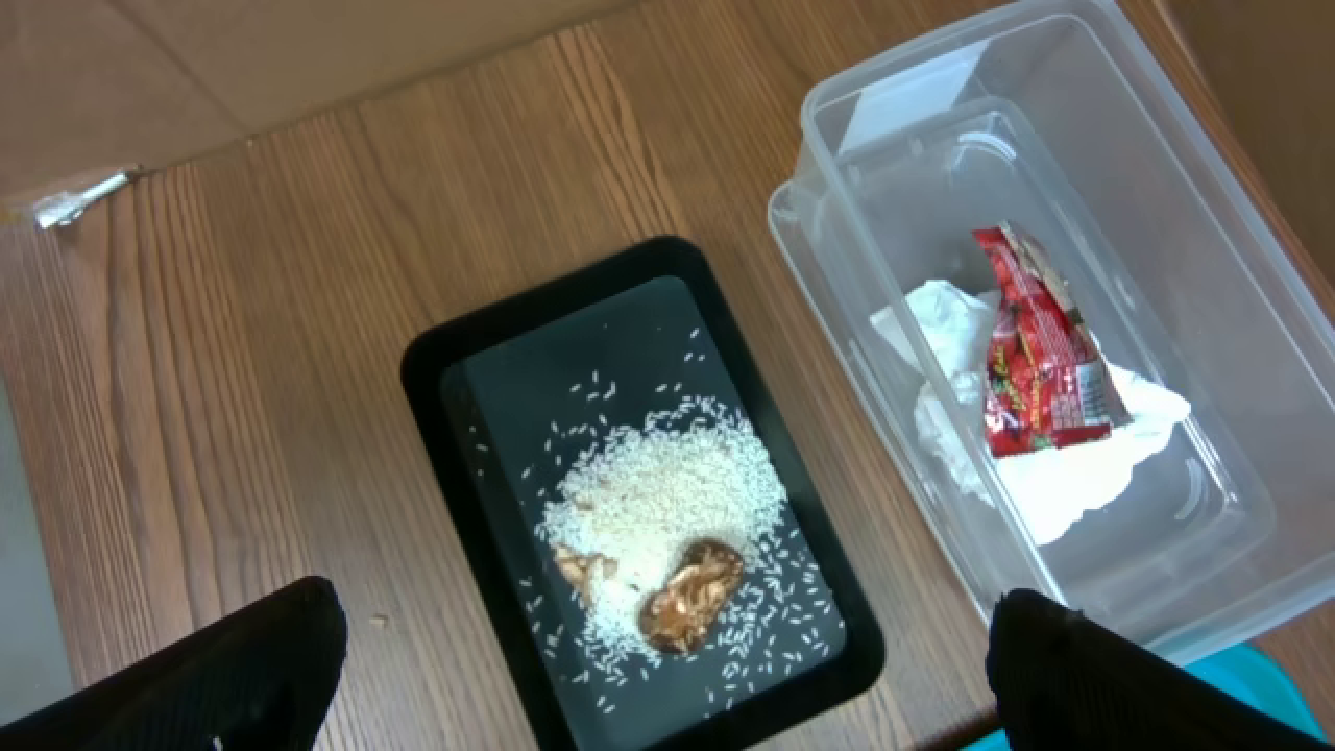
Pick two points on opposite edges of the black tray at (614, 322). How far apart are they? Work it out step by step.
True size ≈ 20.1 cm
Edge pixels: (477, 583), (796, 453)
Size in pixels = √((796 - 477)² + (583 - 453)²) = 344 px
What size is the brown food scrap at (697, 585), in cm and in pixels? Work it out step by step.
True size ≈ 6.9 cm
Edge pixels: (659, 647), (724, 543)
Size in pixels = √((724 - 659)² + (647 - 543)²) = 123 px
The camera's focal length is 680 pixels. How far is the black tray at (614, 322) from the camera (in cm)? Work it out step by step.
Distance from the camera = focal length · true size / size in pixels = 680 · 20.1 / 344 = 39.7 cm
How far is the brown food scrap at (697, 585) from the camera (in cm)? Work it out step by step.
Distance from the camera = focal length · true size / size in pixels = 680 · 6.9 / 123 = 38.1 cm
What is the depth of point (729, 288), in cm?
43.1
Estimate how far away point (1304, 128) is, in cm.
43.2
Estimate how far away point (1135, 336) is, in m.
0.429
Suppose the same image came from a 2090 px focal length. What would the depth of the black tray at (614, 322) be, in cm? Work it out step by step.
Distance from the camera = focal length · true size / size in pixels = 2090 · 20.1 / 344 = 122.1 cm
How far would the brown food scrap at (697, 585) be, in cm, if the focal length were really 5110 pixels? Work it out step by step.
Distance from the camera = focal length · true size / size in pixels = 5110 · 6.9 / 123 = 286.7 cm
